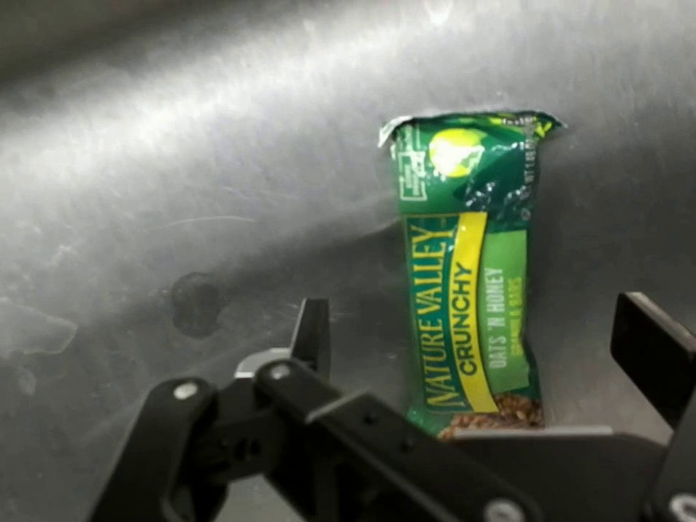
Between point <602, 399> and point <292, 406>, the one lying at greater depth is point <602, 399>.
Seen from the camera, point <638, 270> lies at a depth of seventeen centimetres.
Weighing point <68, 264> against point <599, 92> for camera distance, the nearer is point <599, 92>.
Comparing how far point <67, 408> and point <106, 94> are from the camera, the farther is point <67, 408>.
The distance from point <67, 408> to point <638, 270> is twenty-one centimetres.
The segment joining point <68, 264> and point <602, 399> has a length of twenty centimetres.
